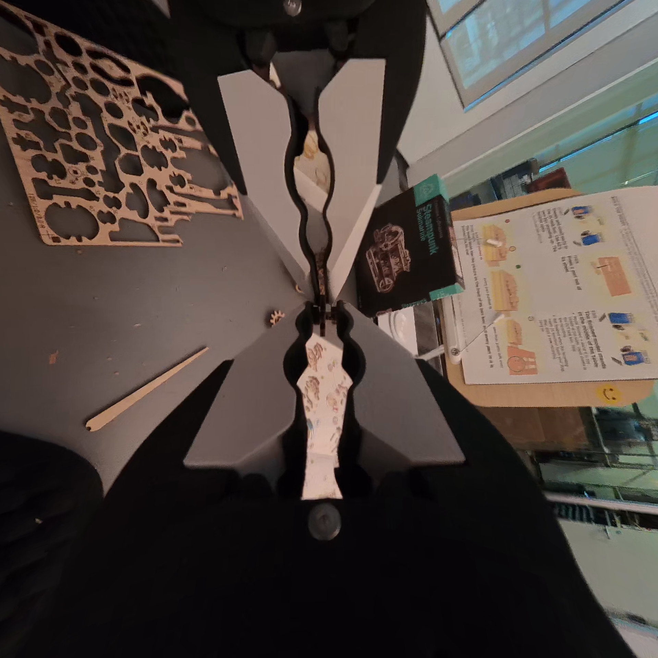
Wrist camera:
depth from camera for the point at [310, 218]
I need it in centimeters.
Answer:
44.3
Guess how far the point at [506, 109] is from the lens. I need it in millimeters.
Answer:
2746
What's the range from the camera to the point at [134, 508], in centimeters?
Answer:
5.6
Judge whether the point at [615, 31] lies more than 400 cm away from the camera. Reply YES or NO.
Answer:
NO.
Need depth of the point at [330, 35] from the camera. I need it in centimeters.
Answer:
9.7
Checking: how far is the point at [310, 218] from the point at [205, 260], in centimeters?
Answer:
21.1
